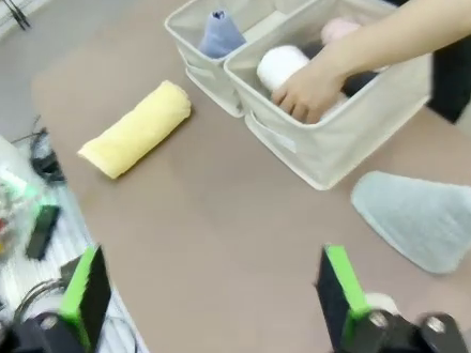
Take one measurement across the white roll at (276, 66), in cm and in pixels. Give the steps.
Real size ~ 8.1 cm
Opposite edges: (260, 81), (297, 49)
Size in the image = sqrt((297 - 260)**2 + (81 - 49)**2) = 49 px
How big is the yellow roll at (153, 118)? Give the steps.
Real size ~ 21.5 cm
Opposite edges: (96, 165), (185, 93)
Size in the image = sqrt((185 - 96)**2 + (165 - 93)**2) = 114 px
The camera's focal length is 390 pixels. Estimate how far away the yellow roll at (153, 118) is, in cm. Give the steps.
Distance = focal length * real size / size in the image = 390 * 21.5 / 114 = 73.6 cm
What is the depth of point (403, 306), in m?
0.433
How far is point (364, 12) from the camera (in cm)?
62.0
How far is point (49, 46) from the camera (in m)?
3.202
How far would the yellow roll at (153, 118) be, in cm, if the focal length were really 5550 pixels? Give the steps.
Distance = focal length * real size / size in the image = 5550 * 21.5 / 114 = 1046.7 cm
